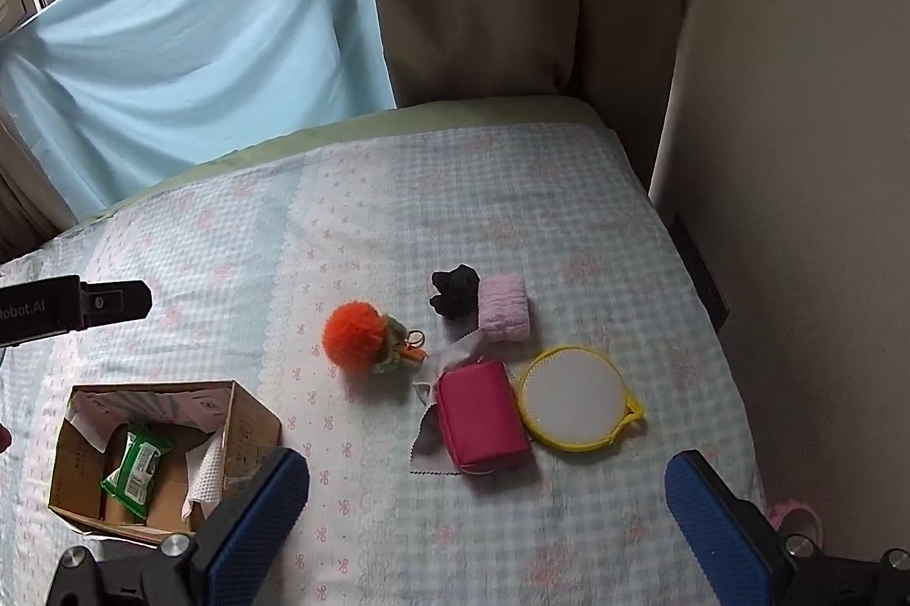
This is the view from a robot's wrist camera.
**Moving sideways at a steady speed, the folded white cloth at pixel x=206, y=474 would exit the picture quickest by heading which way, right or left? Format: JSON**
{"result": "left"}

**If the folded white cloth at pixel x=206, y=474 swapped spots with whatever lies at the centre of the frame, would the folded white cloth at pixel x=206, y=474 head left or right? Format: JSON**
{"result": "right"}

**As the camera sees it, on which side, right or left, is the magenta pouch free to be touched without a sideways swipe also catching the green packet at pixel x=136, y=470? Format: JSON**
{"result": "right"}

**Which of the magenta pouch or the black scrunchie would a wiper moving upward from the image's bottom border reach sooner? Format: JSON**
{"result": "the magenta pouch"}

**Which half of the picture (right or left) would you mask so that the green packet at pixel x=136, y=470 stays visible? Format: JSON**
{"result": "right"}

